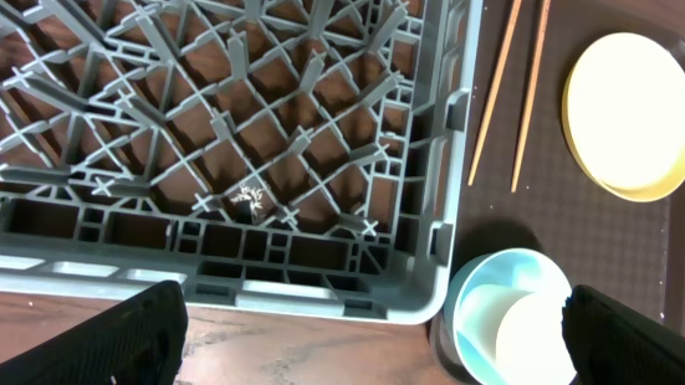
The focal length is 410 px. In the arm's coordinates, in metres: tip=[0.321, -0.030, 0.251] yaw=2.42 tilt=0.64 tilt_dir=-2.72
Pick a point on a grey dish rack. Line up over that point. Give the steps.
Grey dish rack: at (90, 234)
Going straight down, the gripper lands at: (283, 237)
Error right in the picture: about -0.137 m
Error up in the picture: about 0.002 m
Picture right, in the arm's axes = (cos(yaw), sin(yaw)) = (cos(2.42), sin(2.42)) = (-0.751, 0.661)
Picture up, in the arm's axes = (-sin(yaw), cos(yaw)) = (-0.661, -0.751)
Move = error right * picture right + error up * picture up = -0.137 * (-0.751, 0.661) + 0.002 * (-0.661, -0.751) = (0.102, -0.092) m
Target = tip + move = (0.321, -0.030) + (0.102, -0.092) = (0.423, -0.122) m
Length of the move = sqrt(0.102^2 + (-0.092)^2) = 0.137 m
Lined up to begin with (within 0.02 m)? 0.137 >= 0.02, so no
